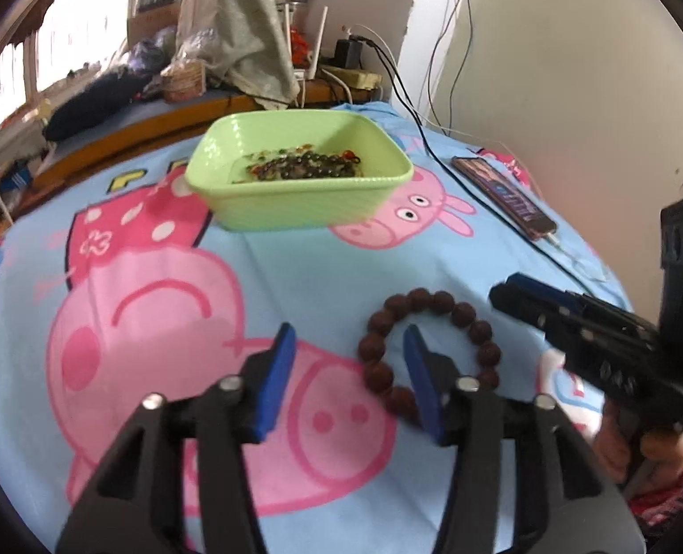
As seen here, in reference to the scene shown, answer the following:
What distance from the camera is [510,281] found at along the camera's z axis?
147 mm

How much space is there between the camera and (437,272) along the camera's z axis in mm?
198

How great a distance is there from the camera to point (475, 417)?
2.38 inches

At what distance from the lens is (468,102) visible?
1.451 ft

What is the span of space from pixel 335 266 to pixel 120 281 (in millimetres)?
166

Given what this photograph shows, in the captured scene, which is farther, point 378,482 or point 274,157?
point 274,157

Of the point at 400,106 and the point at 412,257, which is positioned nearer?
the point at 412,257

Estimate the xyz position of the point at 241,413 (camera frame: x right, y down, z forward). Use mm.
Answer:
(-29, 39, 67)

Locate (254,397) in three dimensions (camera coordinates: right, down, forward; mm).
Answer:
(-26, 36, 73)

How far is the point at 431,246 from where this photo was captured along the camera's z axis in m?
0.216

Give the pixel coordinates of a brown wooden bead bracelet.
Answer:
(419, 295)

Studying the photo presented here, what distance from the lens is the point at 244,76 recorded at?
345 mm

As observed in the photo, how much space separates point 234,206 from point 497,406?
18.0 cm

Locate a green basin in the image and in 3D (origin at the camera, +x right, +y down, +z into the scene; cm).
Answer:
[299,205], at (-2.9, -4.9, 18.2)

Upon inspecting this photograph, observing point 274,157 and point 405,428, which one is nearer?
point 405,428

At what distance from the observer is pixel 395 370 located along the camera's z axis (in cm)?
14.7

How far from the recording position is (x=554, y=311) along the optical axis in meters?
0.113

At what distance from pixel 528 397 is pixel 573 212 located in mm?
419

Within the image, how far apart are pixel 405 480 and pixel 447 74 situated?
2.227 ft
